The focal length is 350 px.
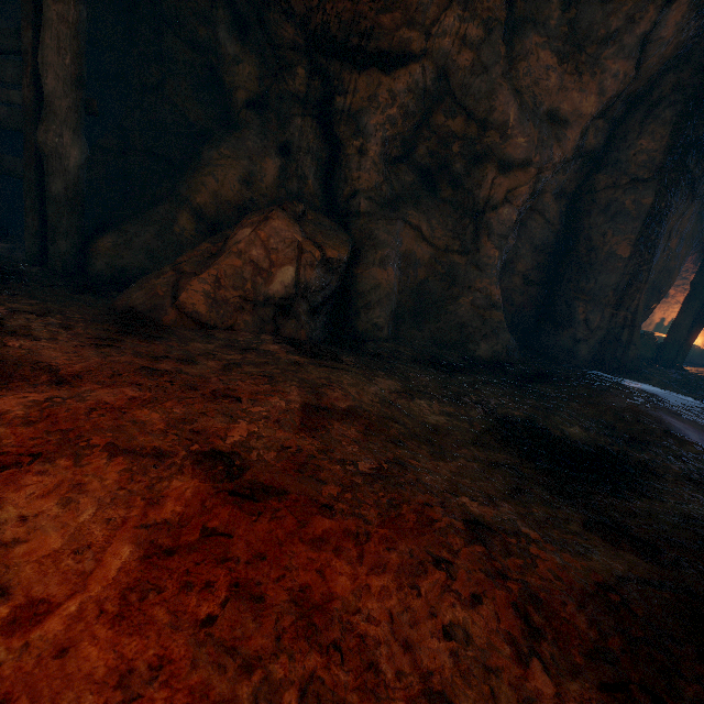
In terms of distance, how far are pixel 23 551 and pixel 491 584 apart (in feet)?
4.60

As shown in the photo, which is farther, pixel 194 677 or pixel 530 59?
pixel 530 59

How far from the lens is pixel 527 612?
1097 mm

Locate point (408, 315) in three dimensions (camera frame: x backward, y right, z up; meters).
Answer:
(-5.15, 0.83, 0.54)

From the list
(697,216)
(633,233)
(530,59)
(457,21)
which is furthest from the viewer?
(697,216)

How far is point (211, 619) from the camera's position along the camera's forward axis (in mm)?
903

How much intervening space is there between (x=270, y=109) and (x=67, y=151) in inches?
100

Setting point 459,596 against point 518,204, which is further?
point 518,204

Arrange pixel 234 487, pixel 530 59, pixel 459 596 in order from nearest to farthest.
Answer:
pixel 459 596 < pixel 234 487 < pixel 530 59

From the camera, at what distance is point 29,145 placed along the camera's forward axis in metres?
3.93

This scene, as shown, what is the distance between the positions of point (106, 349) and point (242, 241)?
1.56 metres

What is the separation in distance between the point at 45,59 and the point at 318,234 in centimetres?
316

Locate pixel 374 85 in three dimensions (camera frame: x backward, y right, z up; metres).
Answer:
(-4.26, 0.27, 3.23)

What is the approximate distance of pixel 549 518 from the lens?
168cm

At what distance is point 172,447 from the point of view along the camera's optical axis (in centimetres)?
150

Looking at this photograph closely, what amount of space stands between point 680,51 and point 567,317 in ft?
12.6

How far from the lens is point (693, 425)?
11.3 ft

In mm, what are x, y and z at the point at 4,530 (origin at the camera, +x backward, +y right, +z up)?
(-1015, -1000, -515)

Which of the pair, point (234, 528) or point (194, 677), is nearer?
point (194, 677)

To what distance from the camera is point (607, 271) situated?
19.1ft

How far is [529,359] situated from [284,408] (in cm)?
502

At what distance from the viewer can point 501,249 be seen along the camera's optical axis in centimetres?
511

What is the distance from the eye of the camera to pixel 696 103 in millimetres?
5129
